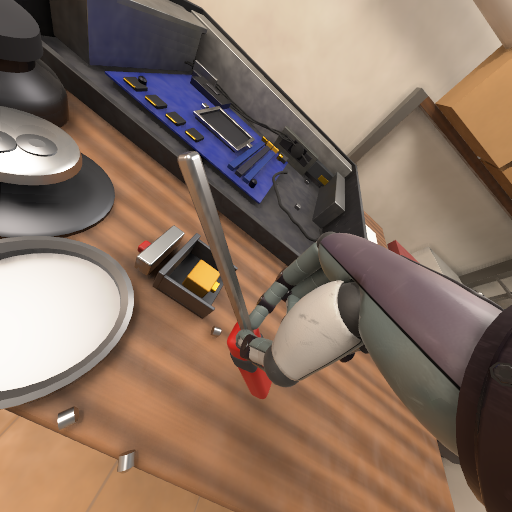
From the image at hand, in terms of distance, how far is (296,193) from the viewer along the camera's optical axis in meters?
0.77

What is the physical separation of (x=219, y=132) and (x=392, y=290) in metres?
0.67

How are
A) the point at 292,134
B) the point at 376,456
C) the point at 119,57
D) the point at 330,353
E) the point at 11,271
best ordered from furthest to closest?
the point at 292,134 > the point at 119,57 > the point at 376,456 > the point at 11,271 > the point at 330,353

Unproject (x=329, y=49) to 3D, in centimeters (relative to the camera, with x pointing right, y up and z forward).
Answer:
(49.4, 138.9, 130.7)

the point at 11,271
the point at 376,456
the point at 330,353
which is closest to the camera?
the point at 330,353

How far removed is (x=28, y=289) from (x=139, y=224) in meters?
0.17

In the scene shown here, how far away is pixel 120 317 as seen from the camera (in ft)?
0.85

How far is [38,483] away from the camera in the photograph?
1.863 ft

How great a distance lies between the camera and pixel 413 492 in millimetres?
405

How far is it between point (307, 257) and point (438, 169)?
2076 mm

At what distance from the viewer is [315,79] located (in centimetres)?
142.2

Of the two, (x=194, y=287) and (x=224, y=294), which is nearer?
(x=194, y=287)

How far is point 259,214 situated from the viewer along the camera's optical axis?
56.2cm

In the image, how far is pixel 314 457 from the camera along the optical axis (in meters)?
0.33

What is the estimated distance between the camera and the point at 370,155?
160.4 cm

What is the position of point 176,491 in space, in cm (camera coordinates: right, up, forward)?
(-28.9, -85.7, 70.7)

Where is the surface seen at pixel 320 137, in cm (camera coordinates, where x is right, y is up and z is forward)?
(27.7, 50.8, 83.3)

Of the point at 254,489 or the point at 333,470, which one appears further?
the point at 333,470

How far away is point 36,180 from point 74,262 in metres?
0.11

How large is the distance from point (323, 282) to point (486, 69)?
5.596 ft

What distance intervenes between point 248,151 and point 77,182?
18.63 inches

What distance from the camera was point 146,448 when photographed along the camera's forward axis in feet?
0.75

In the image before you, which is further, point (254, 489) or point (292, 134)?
point (292, 134)
